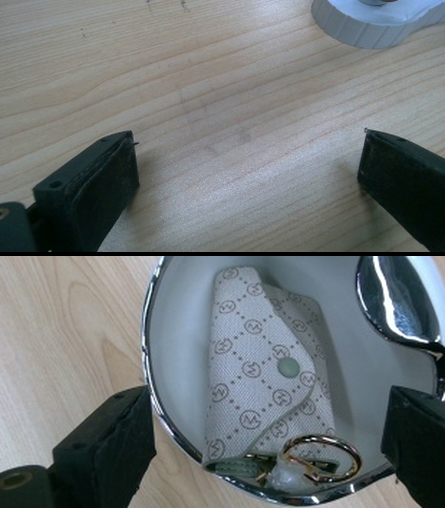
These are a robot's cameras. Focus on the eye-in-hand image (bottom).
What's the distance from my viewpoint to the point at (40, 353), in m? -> 0.204 metres
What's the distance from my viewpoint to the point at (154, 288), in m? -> 0.131 metres
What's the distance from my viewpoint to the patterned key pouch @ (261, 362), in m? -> 0.138 metres
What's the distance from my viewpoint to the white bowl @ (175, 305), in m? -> 0.155 metres
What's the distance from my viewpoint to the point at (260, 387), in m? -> 0.132 metres
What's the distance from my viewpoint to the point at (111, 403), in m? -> 0.086 metres
